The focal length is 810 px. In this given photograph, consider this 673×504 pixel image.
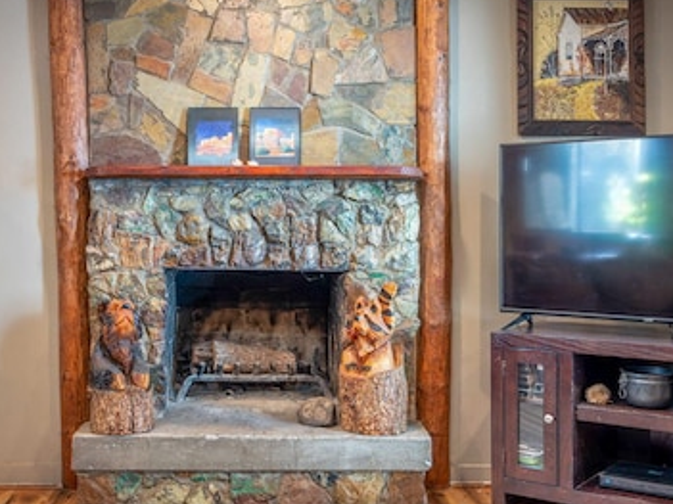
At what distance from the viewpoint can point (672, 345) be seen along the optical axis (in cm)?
293

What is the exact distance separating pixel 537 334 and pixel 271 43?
1625mm

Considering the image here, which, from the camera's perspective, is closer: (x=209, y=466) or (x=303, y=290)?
(x=209, y=466)

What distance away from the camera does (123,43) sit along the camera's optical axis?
133 inches

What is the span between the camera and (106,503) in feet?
10.2

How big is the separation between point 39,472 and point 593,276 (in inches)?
96.3

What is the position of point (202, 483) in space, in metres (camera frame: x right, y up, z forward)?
(-0.52, -0.90, 3.14)

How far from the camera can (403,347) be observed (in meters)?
3.43

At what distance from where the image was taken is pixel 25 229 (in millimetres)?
3407

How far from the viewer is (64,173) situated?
130 inches

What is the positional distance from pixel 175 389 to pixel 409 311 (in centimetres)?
113

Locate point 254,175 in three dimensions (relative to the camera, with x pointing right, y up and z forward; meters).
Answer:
(-0.34, 0.31, 3.25)

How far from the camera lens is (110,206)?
3271 millimetres

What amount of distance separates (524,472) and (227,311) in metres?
1.43

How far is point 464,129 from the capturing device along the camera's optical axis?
11.8 feet

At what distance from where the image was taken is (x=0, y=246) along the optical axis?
11.2ft

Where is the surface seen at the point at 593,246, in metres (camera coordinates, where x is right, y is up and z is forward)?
(0.97, 0.02, 3.19)

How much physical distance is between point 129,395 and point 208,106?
1.25 meters

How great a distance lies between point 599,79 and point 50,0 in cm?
236
